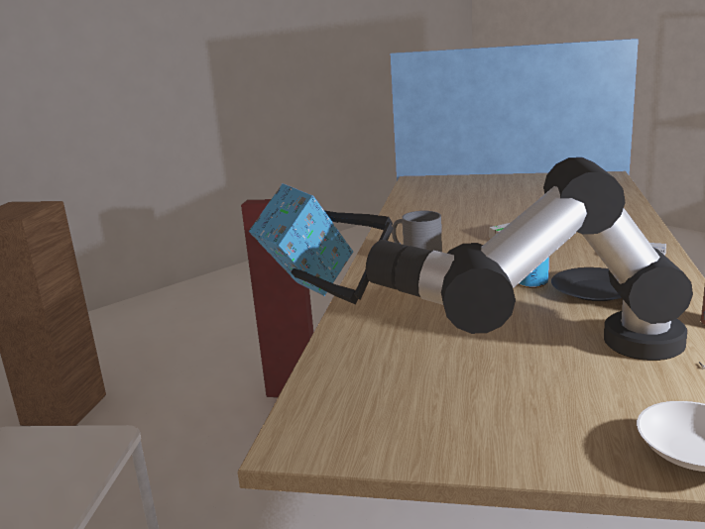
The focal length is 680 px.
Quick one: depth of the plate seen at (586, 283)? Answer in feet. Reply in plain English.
As far as I can tell, the plate seen at (586, 283) is 4.5 ft from the camera.
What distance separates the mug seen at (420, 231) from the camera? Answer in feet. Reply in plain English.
The image puts the mug seen at (420, 231) at a depth of 5.0 ft.
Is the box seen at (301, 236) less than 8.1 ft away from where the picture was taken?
Yes
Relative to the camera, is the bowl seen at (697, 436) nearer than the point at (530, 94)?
Yes
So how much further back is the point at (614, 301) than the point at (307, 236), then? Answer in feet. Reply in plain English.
How much farther the point at (614, 301) is than the point at (307, 236) from the camera: 0.8 ft.
